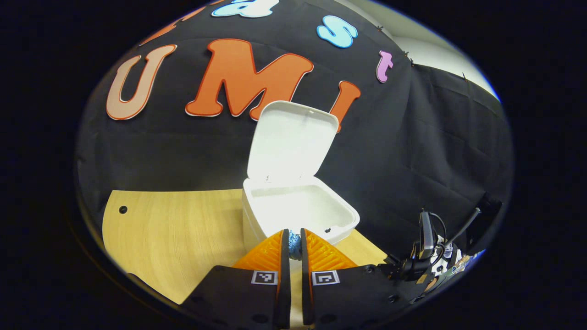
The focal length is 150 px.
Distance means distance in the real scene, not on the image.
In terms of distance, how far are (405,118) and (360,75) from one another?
350 mm

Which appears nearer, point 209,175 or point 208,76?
point 208,76

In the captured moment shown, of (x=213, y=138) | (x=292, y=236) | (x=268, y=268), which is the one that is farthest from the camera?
(x=213, y=138)

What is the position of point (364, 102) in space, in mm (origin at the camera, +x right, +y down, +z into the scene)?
(377, -399, 652)

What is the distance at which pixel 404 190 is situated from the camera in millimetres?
582

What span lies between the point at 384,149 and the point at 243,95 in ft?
2.339

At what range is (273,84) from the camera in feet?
1.359

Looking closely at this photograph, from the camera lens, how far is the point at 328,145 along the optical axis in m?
0.369

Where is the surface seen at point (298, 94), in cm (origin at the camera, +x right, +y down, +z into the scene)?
(1.7, -30.9, 48.1)

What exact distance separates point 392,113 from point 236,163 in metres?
0.832

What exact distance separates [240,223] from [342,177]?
1.992 feet

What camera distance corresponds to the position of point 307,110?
27.7 centimetres

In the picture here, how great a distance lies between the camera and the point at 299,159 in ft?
1.165

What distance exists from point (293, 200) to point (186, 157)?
41.7cm

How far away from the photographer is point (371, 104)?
68.1 cm

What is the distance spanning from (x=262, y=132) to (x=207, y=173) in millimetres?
396

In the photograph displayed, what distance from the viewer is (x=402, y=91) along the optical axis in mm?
550

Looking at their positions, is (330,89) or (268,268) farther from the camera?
(330,89)

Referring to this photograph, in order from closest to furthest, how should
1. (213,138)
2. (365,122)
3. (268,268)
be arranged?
(268,268), (213,138), (365,122)

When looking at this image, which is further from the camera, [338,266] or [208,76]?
[208,76]

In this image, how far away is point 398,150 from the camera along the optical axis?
62.0cm

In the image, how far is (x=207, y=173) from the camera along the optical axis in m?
0.518

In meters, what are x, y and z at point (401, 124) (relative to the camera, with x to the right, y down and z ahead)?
(0.565, -0.260, 0.595)
